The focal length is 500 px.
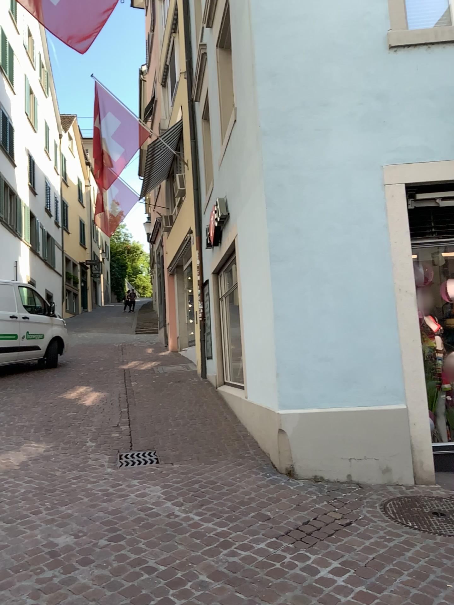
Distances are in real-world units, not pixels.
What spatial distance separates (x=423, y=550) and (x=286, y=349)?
6.03 feet

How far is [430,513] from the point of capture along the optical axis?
3344 mm

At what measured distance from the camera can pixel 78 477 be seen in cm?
403

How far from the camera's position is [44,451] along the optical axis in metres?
4.79

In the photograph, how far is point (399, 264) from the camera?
13.9 ft

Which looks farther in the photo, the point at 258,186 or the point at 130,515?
the point at 258,186

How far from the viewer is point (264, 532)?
3.03 metres

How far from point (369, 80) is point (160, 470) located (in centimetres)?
381

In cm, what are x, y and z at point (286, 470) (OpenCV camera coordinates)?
(48, 141, 420)

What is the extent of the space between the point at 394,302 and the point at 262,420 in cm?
162

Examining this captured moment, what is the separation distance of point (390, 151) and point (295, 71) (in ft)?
3.65

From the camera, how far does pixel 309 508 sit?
340cm

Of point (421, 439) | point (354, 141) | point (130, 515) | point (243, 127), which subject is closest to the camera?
point (130, 515)

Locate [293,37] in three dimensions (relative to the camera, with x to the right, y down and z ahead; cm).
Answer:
(59, -238, 455)

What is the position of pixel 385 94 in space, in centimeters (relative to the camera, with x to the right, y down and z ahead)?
(138, -181, 442)

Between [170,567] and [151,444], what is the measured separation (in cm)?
232

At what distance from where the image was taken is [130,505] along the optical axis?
3430 mm

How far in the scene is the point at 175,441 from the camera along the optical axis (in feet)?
16.3

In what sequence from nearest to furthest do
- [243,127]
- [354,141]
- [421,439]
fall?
1. [421,439]
2. [354,141]
3. [243,127]

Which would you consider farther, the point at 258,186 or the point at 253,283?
the point at 253,283

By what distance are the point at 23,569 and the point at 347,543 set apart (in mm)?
1774

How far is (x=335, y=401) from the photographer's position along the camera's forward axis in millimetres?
4164
